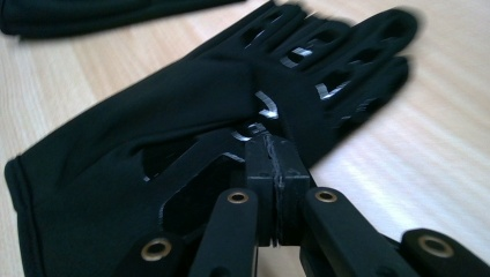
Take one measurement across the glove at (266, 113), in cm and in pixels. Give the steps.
Physical size ≈ 22.2 cm
Edges: (23, 260), (415, 25)
Apparent size = sqrt((415 - 23)^2 + (260 - 25)^2) = 457 px
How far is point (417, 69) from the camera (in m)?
0.134
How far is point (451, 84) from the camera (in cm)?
12.8
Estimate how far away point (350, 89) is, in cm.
12.2
